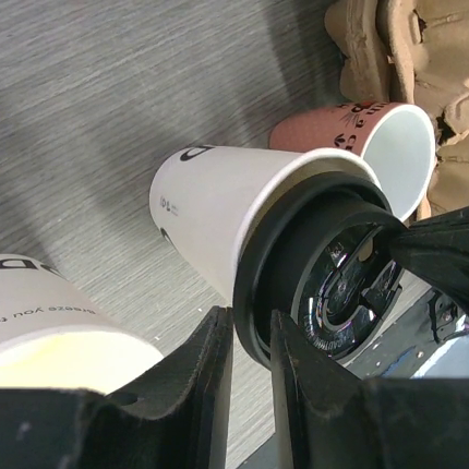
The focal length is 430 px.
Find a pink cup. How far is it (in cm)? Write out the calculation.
Position in the image: (391, 135)
Endpoints: (314, 110), (431, 175)
Apparent size = sqrt((431 - 314)**2 + (175 - 110)**2) = 134 px
Physical size ~ 8.0 cm
Depth = focal length * physical size / apparent size = 430 * 8.0 / 134 = 25.7 cm
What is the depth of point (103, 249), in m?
0.242
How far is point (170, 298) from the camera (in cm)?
28.1
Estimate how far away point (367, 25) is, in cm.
23.1
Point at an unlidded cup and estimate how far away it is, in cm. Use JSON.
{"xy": [10, 324], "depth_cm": 13.4}
